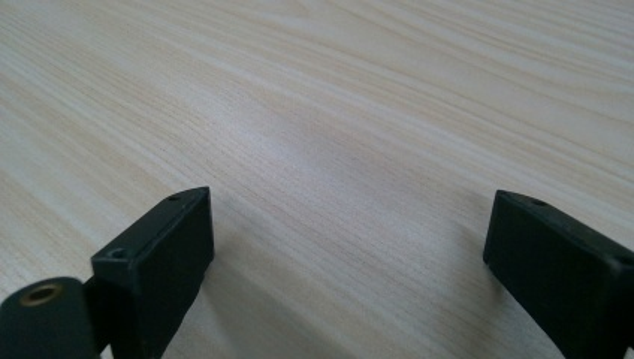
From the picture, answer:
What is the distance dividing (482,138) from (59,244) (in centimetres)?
15.1

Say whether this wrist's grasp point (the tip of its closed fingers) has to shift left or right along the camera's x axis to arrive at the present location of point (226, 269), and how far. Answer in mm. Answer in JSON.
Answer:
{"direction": "left", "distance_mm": 37}

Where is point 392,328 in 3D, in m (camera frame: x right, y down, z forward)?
(0.022, 0.043, 0.093)

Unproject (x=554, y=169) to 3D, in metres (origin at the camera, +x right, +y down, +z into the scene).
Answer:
(0.086, -0.003, 0.117)

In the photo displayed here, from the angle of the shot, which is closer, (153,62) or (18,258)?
(18,258)

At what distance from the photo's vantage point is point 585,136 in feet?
0.404

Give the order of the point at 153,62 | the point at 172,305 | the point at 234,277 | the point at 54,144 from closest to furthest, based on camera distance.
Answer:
the point at 172,305
the point at 234,277
the point at 54,144
the point at 153,62

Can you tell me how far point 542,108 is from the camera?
0.130m

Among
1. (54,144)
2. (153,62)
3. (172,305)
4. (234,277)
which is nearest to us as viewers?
(172,305)

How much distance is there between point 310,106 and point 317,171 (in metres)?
0.030

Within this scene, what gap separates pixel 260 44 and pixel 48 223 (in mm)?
107

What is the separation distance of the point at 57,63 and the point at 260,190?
0.369 feet

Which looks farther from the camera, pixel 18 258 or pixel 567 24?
pixel 567 24

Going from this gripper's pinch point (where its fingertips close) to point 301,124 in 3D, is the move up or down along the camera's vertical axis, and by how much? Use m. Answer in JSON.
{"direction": "up", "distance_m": 0.027}

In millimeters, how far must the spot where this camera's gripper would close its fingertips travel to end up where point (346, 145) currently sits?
21

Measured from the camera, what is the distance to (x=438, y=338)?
0.091m

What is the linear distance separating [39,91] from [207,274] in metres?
0.109

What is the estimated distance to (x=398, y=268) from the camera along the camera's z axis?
0.330ft

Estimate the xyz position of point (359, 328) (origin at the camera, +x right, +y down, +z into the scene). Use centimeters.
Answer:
(1.2, 4.3, 9.3)

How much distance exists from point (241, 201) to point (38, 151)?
0.080m

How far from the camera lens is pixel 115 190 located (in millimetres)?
112

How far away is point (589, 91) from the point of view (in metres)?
0.134

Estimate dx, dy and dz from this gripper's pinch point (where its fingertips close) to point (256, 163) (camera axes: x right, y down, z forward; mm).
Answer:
(-30, -12, 5)

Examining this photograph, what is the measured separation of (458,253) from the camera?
10.3cm

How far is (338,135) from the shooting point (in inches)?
4.86

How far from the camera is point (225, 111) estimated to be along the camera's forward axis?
0.129 meters
